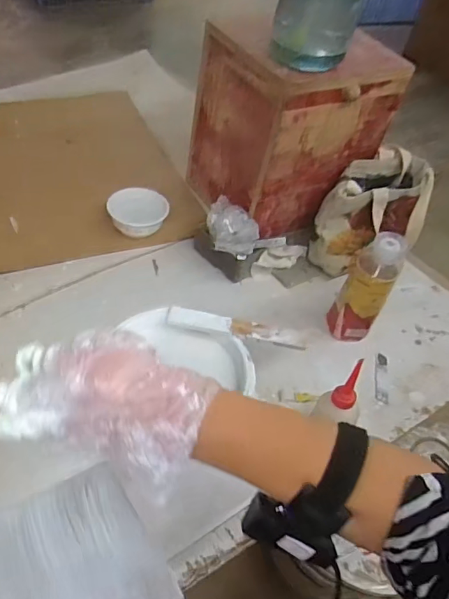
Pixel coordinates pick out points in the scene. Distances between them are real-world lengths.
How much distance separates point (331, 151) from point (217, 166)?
0.679 ft

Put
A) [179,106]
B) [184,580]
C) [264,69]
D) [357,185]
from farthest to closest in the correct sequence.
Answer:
1. [179,106]
2. [357,185]
3. [264,69]
4. [184,580]

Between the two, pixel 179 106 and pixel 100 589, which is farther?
pixel 179 106

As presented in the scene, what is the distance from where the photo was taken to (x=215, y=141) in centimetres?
95.4

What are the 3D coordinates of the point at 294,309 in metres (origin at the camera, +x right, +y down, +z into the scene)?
(0.122, 0.023, 0.894)

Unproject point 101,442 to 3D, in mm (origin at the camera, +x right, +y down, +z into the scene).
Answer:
(-83, 97, 310)

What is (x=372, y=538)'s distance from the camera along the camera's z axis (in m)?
0.316

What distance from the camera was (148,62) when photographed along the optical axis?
4.889 feet

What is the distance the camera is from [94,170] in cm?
104.6

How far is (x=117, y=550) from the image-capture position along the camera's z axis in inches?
11.90

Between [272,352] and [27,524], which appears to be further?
[272,352]

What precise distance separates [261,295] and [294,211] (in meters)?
0.174

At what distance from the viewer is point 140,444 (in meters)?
0.307

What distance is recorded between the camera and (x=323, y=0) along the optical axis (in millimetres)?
753

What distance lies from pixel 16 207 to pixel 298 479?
0.838m

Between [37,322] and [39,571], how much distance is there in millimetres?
551

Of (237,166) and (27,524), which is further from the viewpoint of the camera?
(237,166)

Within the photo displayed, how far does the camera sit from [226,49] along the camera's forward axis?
0.863 m

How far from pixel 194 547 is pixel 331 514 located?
1.071 ft

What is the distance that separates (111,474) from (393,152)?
0.825 metres

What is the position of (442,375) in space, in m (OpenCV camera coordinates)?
(0.348, 0.129, 0.827)

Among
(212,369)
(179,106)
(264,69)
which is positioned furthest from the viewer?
(179,106)

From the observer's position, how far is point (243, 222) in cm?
90.6
